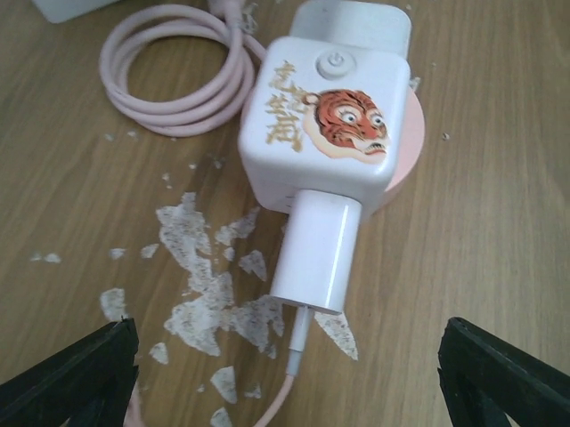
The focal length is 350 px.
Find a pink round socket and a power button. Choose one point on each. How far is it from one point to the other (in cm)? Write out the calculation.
Pink round socket: pixel (414, 124), depth ≈ 18.6 cm
Power button: pixel (335, 64), depth ≈ 12.8 cm
Gap across the image ≈ 5.1 cm
Depth gap = 18.6 - 12.8 = 5.8 cm
Distance = √(gap across the image² + depth gap²) = √(5.1² + 5.8²) = 7.7 cm
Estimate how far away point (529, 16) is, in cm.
24.5
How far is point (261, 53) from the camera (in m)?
0.233
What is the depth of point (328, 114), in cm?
12.3
